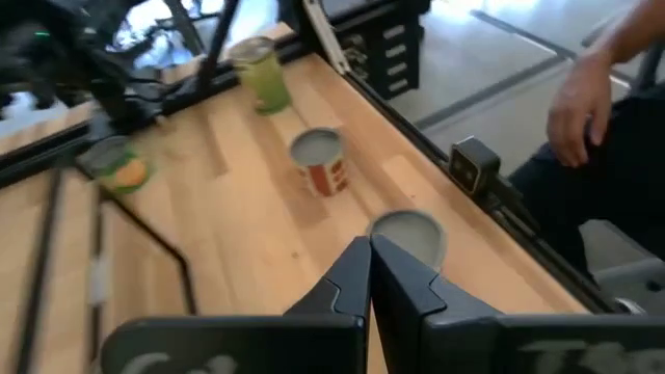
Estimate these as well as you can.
The side offset from the fingertips to the grey-topped can seen at (408, 231) works out to 0.06 m to the right.
For the fingertips to be even with the grey-topped can seen at (408, 231), the arm must advance 0.21 m.
